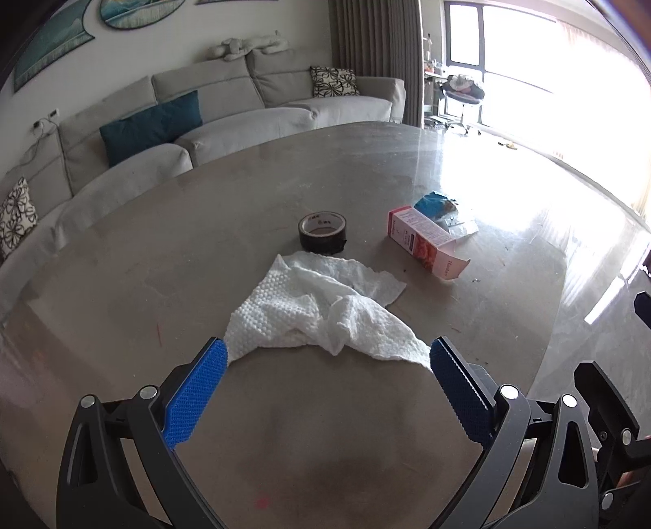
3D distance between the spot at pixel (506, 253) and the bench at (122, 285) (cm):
44.9
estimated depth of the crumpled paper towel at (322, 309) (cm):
17.5
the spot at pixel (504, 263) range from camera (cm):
21.5
